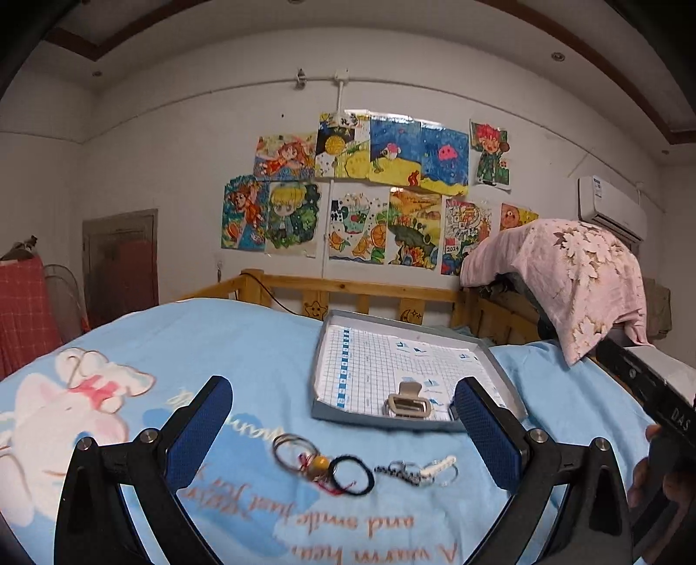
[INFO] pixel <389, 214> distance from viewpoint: 1.157 m
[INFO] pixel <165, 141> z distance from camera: 1.092 m
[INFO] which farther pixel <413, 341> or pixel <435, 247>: Pixel <435, 247>
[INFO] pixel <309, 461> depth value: 0.259 m
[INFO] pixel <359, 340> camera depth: 0.491 m
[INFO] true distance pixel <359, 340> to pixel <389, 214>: 0.834 m
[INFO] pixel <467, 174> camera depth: 1.085 m
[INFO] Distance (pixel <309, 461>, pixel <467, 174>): 1.312 m
